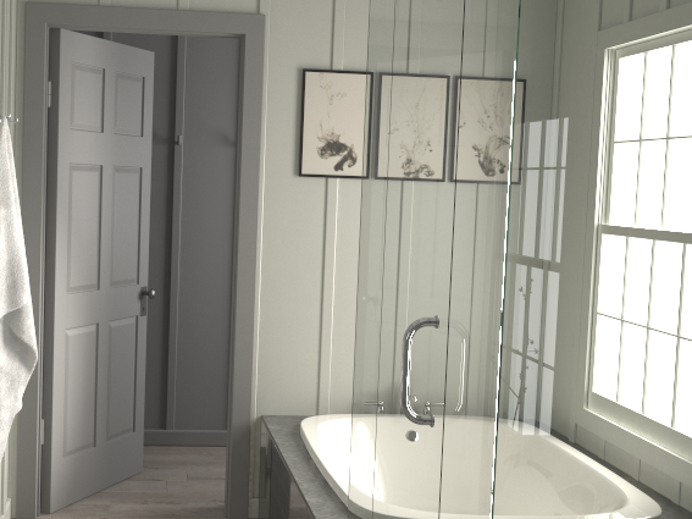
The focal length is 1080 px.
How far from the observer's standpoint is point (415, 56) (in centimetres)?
249

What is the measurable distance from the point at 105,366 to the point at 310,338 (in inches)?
39.9

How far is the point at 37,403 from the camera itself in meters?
4.51

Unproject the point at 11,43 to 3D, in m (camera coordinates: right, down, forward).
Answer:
(-1.32, -0.85, 4.17)

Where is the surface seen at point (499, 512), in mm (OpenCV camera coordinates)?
(263, 436, 1891)

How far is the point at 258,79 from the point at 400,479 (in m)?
2.49

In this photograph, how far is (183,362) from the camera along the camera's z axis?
5.95m

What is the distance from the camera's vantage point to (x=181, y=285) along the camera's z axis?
5920 millimetres

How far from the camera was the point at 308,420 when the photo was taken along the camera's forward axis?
451 cm

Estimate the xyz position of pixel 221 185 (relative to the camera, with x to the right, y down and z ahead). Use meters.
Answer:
(-0.69, -0.41, 5.92)

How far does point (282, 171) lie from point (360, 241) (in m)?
1.71

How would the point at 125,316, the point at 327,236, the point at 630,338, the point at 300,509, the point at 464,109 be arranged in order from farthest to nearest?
the point at 125,316, the point at 327,236, the point at 300,509, the point at 464,109, the point at 630,338

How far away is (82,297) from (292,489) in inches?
60.1

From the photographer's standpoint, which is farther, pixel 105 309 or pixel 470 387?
pixel 105 309

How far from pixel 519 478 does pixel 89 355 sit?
10.8ft

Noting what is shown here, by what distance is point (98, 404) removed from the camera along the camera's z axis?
4943mm

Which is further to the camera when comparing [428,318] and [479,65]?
[428,318]

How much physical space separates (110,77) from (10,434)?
166cm

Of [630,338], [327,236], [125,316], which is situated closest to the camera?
[630,338]

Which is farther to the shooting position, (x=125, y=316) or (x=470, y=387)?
(x=125, y=316)

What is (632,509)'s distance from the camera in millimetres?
1937

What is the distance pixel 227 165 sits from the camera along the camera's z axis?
592 cm

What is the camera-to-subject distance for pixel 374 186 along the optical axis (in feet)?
9.43
